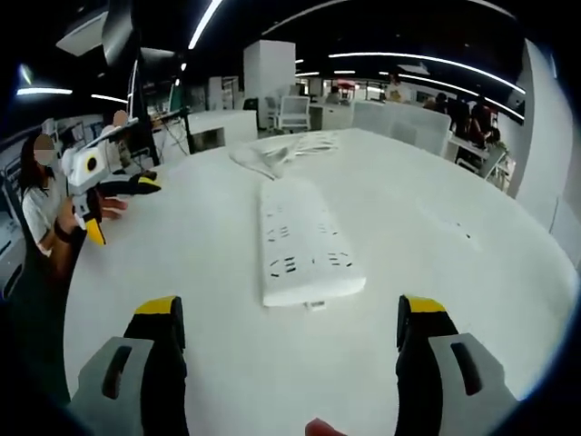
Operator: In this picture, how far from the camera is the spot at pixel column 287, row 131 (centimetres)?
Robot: about 295 centimetres
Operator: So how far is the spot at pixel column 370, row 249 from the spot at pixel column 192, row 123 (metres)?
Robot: about 2.16 metres
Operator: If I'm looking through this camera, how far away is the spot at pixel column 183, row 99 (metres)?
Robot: about 1.21 metres
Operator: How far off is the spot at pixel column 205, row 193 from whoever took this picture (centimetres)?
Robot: about 35 centimetres
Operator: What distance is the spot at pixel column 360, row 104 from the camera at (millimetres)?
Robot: about 1396 millimetres
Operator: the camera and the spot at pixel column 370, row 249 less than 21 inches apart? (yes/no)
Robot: yes
